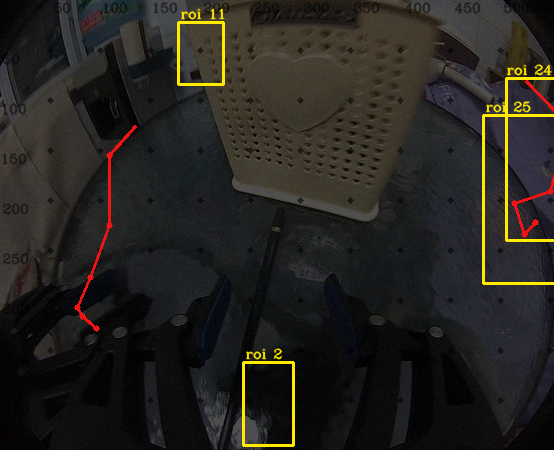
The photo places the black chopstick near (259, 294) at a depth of 13.6 centimetres.
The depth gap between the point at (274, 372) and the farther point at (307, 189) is 5.7 centimetres.
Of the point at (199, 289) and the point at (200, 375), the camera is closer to the point at (200, 375).
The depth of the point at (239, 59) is 9.2 centimetres.
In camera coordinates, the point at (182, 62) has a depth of 58.0 centimetres.
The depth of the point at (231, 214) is 17.9 centimetres.
